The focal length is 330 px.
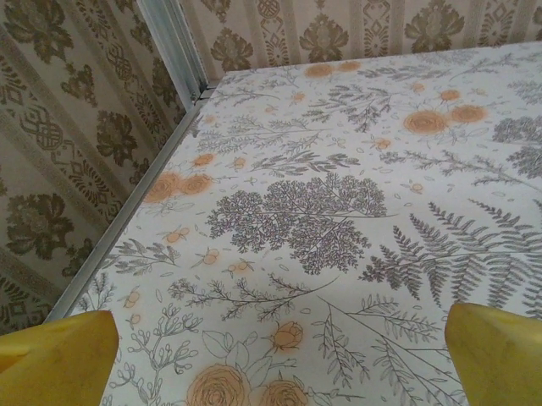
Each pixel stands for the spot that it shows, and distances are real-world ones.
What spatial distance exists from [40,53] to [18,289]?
0.228 metres

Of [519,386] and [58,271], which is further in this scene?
[58,271]

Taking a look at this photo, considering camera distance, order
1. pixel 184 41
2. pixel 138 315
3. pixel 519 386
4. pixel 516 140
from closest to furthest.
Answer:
pixel 519 386 < pixel 138 315 < pixel 516 140 < pixel 184 41

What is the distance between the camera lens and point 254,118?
0.405 meters

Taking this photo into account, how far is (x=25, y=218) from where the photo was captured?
12.24 inches

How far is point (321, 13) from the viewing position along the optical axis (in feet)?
1.444

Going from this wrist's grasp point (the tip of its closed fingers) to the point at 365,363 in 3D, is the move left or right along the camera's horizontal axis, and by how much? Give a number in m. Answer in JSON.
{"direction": "right", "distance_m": 0.052}

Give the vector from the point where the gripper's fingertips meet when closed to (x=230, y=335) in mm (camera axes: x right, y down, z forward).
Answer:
(-31, 55, 130)

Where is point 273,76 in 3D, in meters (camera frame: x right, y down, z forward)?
(0.000, -0.182, 0.471)

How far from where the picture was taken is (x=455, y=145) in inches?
11.86

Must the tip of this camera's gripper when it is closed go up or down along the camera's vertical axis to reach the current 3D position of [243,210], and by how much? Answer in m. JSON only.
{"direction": "up", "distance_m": 0.028}

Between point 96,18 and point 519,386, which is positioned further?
point 96,18

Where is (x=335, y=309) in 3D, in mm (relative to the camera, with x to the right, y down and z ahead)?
(41, 71, 220)

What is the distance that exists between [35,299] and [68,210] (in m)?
0.093

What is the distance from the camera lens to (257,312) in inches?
9.11

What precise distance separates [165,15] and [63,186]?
28.5 cm

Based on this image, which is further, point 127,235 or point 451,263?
point 127,235

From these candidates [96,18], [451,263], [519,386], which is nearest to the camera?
[519,386]

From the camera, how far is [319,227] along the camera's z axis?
27.0cm

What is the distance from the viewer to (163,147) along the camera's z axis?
49.6 centimetres

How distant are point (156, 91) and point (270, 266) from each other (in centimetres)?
35.8

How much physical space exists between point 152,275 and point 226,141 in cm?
17.8

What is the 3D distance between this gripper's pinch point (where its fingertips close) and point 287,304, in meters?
0.142

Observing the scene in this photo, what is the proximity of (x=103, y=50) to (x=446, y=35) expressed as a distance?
43.0cm

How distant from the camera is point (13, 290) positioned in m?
0.301

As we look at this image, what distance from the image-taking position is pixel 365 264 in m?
0.239

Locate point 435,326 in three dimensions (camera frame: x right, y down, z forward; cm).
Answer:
(9.9, 7.5, 20.0)
